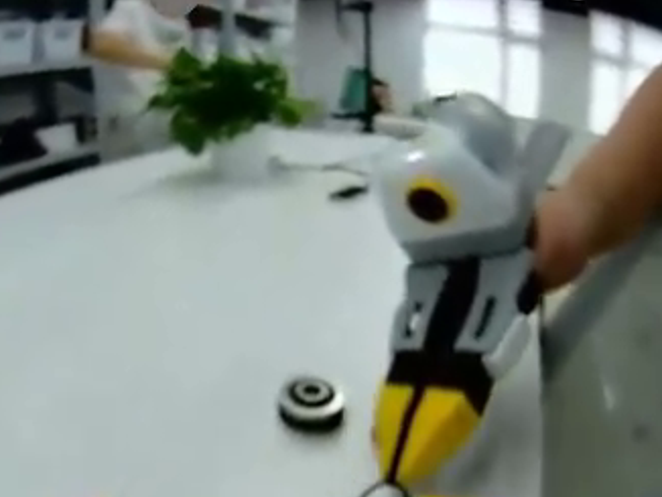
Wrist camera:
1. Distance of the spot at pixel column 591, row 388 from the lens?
30.1 centimeters
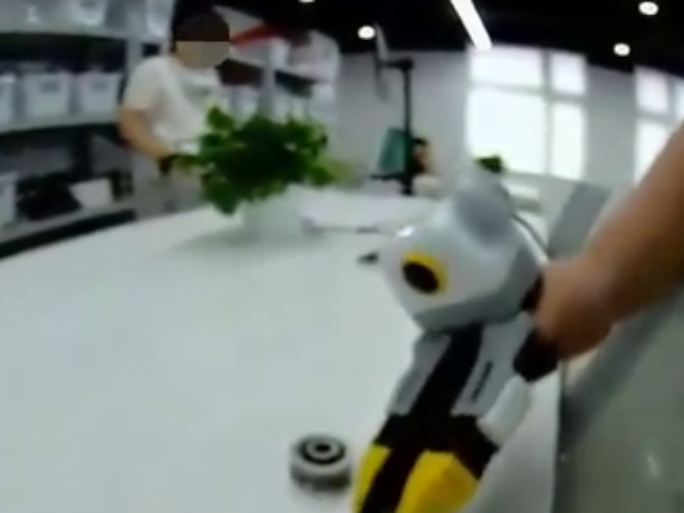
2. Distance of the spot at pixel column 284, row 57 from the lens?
371.0 centimeters
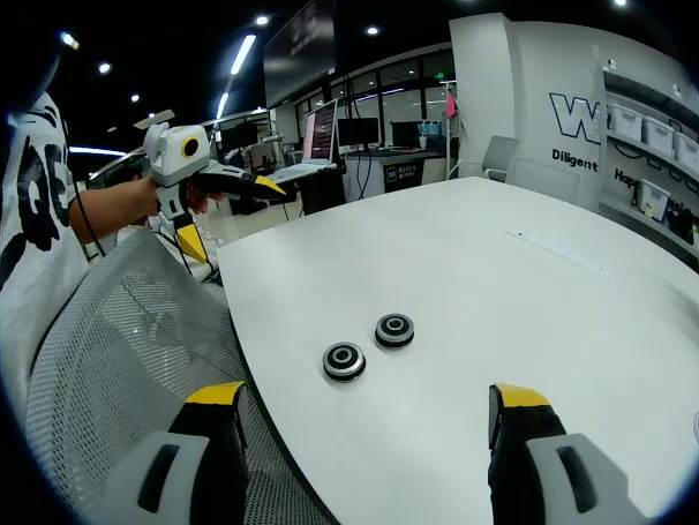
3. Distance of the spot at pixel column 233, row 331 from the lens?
32.5 centimeters
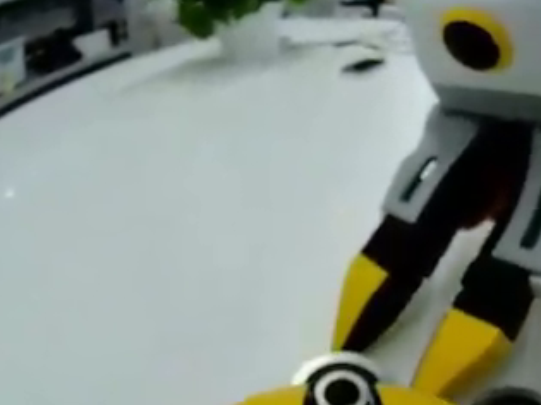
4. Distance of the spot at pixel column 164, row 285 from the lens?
20.2 centimeters
